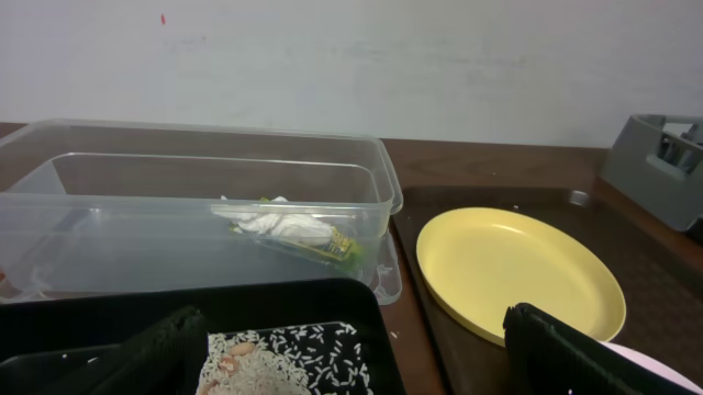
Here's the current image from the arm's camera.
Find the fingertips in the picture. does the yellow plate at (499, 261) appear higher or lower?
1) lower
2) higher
2) higher
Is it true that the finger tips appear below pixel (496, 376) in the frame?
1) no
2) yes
1) no
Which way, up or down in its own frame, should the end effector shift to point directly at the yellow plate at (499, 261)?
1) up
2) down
2) down
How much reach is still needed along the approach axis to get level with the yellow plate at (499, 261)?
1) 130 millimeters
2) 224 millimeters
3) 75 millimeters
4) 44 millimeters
2) 224 millimeters
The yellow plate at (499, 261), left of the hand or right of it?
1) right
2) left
1) right
